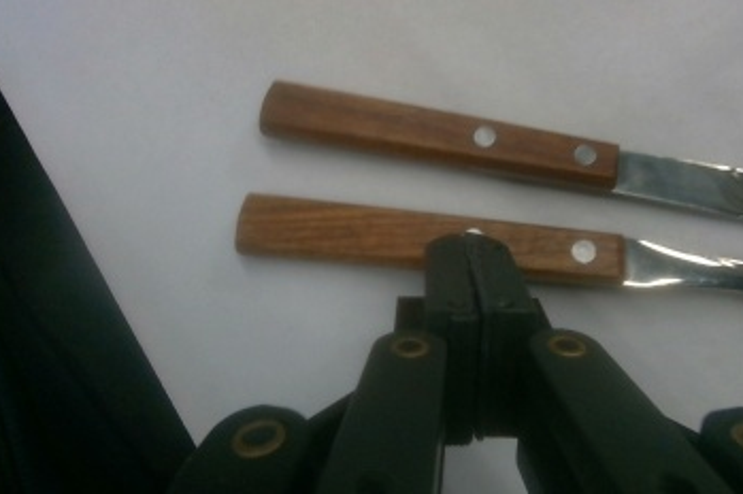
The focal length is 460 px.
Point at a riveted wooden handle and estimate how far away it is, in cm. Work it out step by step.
Pixel: (337, 118)
Edges: (262, 105), (617, 167)
Apparent size = sqrt((617 - 262)^2 + (167 - 105)^2) = 360 px
Physical size: about 9.7 cm
Distance from the camera = focal length * physical size / apparent size = 460 * 9.7 / 360 = 12.4 cm
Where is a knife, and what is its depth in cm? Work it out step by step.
Pixel: (309, 113)
Edges: (564, 187), (573, 136)
Apparent size = sqrt((573 - 564)^2 + (187 - 136)^2) = 52 px
Physical size: about 1.4 cm
Distance from the camera = focal length * physical size / apparent size = 460 * 1.4 / 52 = 12.4 cm
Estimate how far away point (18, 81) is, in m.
0.143
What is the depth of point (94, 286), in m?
0.125
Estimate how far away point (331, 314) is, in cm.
12.3
